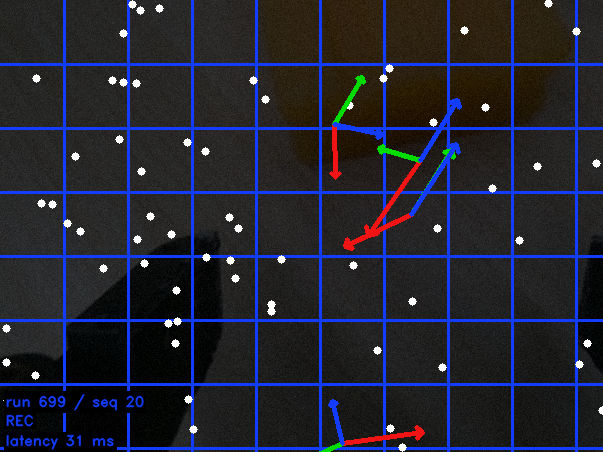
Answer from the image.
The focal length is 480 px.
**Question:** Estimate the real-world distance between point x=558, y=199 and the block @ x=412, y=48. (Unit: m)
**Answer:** about 0.057 m

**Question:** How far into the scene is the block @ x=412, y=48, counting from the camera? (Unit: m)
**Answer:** about 0.112 m

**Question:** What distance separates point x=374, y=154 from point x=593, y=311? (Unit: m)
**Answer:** about 0.072 m

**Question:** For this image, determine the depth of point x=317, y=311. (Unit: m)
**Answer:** about 0.122 m

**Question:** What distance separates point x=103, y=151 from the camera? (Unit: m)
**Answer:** about 0.152 m

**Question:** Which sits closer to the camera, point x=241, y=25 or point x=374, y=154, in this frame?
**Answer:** point x=374, y=154

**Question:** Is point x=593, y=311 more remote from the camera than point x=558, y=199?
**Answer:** no

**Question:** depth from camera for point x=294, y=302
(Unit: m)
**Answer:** about 0.124 m

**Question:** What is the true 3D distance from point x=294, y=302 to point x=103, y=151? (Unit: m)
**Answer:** about 0.077 m

